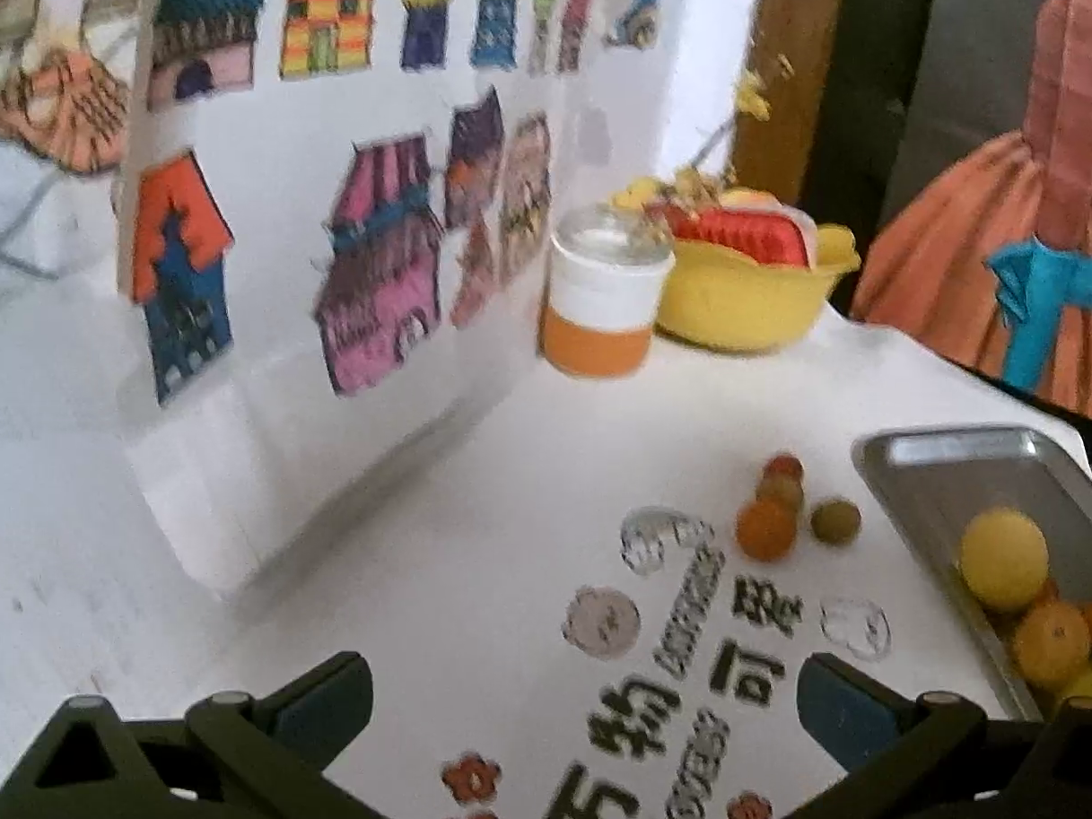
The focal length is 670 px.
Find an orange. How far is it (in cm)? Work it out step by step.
Location: (765, 528)
Endpoints: (766, 500), (766, 561)
Apparent size = 561 − 500 = 61 px
True size ≈ 3.2 cm
Depth = focal length × true size ÷ apparent size = 670 × 3.2 ÷ 61 = 35.1 cm
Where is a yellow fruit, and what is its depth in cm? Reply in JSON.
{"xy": [1005, 549], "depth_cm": 30.9}
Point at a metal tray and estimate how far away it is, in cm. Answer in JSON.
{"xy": [935, 480], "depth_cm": 42.2}
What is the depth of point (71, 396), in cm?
15.1
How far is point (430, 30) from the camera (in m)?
0.21
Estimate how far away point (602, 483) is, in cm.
37.6
